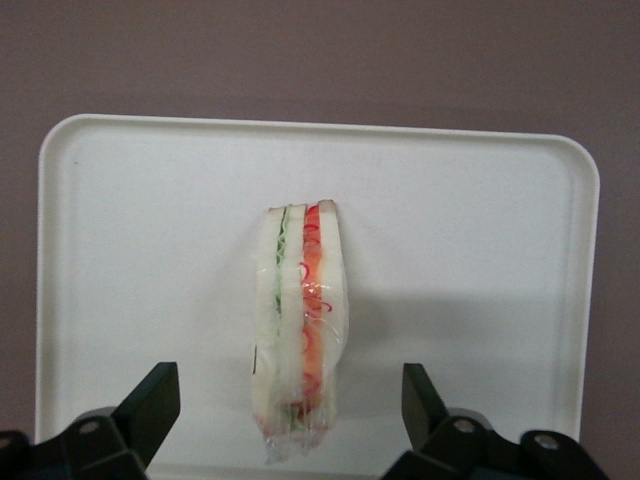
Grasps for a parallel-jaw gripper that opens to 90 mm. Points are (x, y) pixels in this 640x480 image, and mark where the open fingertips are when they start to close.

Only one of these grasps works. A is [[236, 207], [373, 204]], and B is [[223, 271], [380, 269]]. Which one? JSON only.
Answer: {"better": "B", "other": "slips"}

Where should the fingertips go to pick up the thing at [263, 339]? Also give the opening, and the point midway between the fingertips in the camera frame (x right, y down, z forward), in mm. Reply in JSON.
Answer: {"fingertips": [[239, 316], [368, 306]], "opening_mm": 68, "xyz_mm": [-10, 35, 205]}

